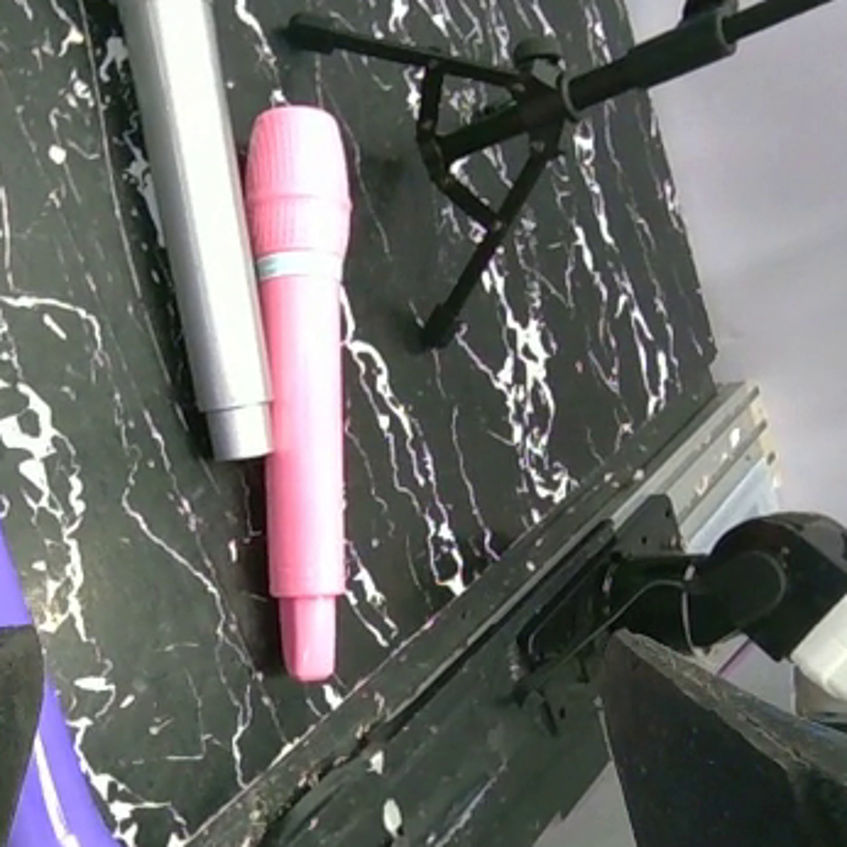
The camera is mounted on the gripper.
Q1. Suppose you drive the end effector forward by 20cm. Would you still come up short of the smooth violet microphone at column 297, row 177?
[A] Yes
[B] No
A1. A

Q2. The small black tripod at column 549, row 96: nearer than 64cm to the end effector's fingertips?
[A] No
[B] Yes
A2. B

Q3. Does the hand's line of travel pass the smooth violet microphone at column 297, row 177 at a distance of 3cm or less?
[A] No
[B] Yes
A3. A

